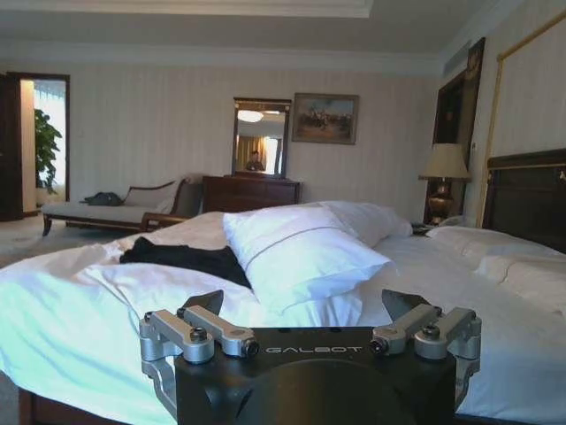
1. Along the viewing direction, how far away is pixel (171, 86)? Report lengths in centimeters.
435.1 centimeters
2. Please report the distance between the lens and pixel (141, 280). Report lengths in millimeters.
987 millimeters
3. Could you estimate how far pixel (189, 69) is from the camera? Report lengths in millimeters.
4304 millimeters
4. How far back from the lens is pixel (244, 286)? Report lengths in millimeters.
1023 millimeters
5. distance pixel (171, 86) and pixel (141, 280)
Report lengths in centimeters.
394.5 centimeters
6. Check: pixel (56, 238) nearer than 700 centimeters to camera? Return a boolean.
true
